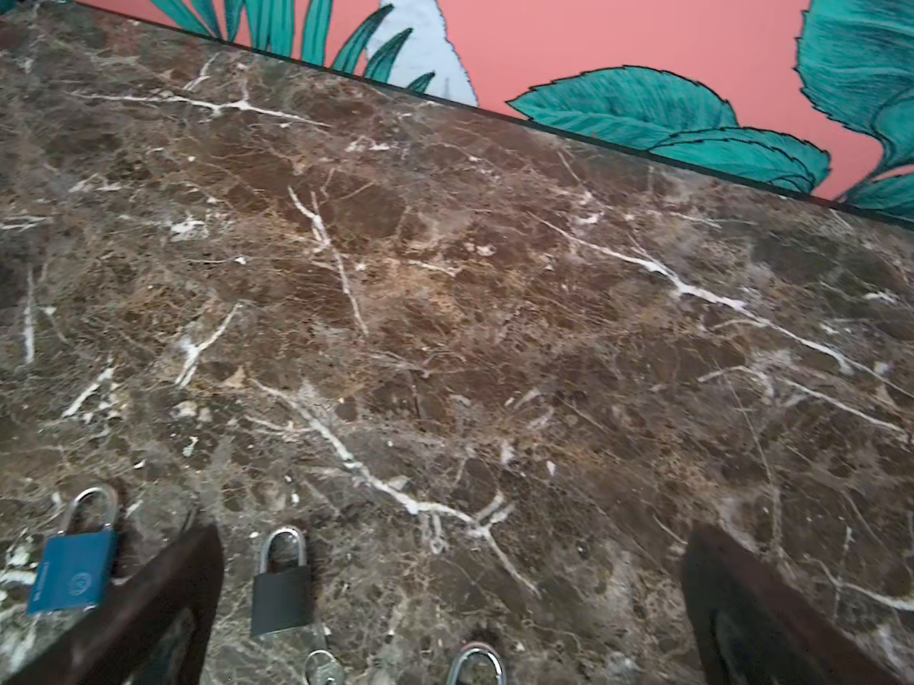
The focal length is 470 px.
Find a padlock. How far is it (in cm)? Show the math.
Pixel: (73, 568)
Opposite edges: (46, 542), (112, 561)
Span in the image = √((112 - 46)² + (561 - 542)²) = 69 px
Real span ≈ 4.1 cm
Depth = focal length × real span / span in the image = 470 × 4.1 / 69 = 27.9 cm
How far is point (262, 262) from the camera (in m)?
0.392
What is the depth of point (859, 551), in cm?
29.6
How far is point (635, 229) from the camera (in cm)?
43.3
